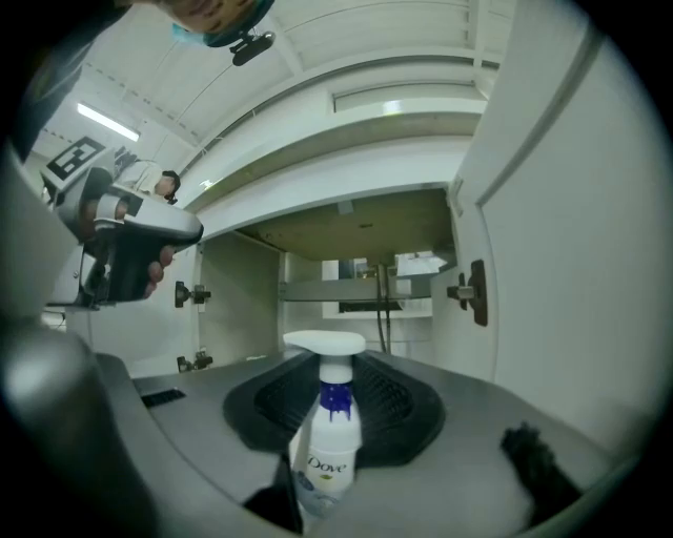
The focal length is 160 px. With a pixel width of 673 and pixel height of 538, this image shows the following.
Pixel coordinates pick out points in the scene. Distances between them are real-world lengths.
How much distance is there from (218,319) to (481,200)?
23.28 inches

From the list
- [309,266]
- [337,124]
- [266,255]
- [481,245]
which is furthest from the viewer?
[309,266]

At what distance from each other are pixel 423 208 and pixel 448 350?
9.71 inches

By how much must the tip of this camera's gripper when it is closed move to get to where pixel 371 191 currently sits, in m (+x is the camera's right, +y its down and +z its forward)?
(0.047, -0.151, 0.080)

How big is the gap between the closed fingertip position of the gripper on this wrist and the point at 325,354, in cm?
1.0

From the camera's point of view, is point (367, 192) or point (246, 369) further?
point (367, 192)

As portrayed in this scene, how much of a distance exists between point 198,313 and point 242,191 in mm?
329

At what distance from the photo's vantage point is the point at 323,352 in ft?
0.319

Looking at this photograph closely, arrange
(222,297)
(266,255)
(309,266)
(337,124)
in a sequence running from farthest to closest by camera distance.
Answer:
1. (309,266)
2. (266,255)
3. (222,297)
4. (337,124)

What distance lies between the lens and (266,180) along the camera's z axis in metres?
0.248

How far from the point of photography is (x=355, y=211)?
244 millimetres

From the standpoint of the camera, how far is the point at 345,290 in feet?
1.978

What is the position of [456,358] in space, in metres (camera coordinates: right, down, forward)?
(0.176, 0.135, 0.187)

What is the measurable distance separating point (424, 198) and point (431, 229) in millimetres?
100

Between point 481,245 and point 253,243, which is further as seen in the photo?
point 253,243

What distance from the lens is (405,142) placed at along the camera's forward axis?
0.590ft

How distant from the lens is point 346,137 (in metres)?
0.189

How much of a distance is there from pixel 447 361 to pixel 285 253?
727 millimetres

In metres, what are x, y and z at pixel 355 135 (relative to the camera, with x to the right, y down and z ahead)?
(0.023, -0.192, 0.186)

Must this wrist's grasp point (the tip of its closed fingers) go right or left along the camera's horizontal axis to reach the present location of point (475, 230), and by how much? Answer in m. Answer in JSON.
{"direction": "right", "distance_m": 0.136}

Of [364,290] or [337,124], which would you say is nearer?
[337,124]

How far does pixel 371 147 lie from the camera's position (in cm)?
19.4

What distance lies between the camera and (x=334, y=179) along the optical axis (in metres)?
0.203

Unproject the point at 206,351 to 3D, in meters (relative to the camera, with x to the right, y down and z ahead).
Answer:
(-0.364, 0.226, 0.326)

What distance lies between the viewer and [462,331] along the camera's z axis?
0.181 meters

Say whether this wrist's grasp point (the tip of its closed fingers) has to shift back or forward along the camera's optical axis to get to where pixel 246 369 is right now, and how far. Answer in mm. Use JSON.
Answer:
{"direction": "back", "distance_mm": 41}

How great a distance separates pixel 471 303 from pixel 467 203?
101mm
